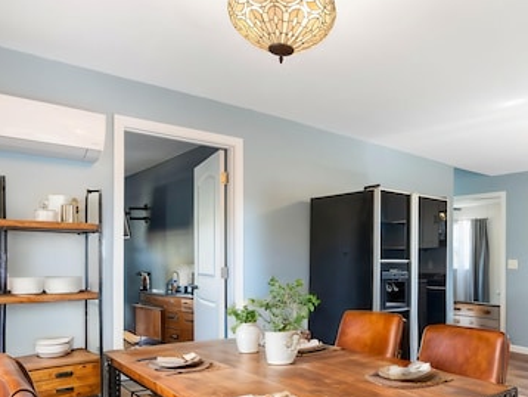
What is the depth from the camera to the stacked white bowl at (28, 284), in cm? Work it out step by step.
Opposite edges: (8, 285), (43, 285)
Real size across the view ≈ 19.4 cm
Apparent size = 43 - 8 = 35 px
Focal length ≈ 460 px
Depth = focal length * real size / apparent size = 460 * 19.4 / 35 = 255.0 cm
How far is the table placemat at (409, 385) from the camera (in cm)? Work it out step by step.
Opposite edges: (368, 380), (454, 379)
Real size across the view ≈ 31.5 cm
Apparent size = sqrt((454 - 368)^2 + (380 - 379)^2) = 86 px
Depth = focal length * real size / apparent size = 460 * 31.5 / 86 = 168.5 cm
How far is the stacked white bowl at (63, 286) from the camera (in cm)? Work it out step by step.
Opposite edges: (43, 285), (82, 284)
Real size across the view ≈ 22.0 cm
Apparent size = sqrt((82 - 43)^2 + (285 - 284)^2) = 39 px
Depth = focal length * real size / apparent size = 460 * 22.0 / 39 = 259.5 cm
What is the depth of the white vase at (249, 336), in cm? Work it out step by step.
Opposite edges: (248, 322), (248, 353)
Real size across the view ≈ 15.0 cm
Apparent size = 353 - 322 = 31 px
Depth = focal length * real size / apparent size = 460 * 15.0 / 31 = 222.6 cm
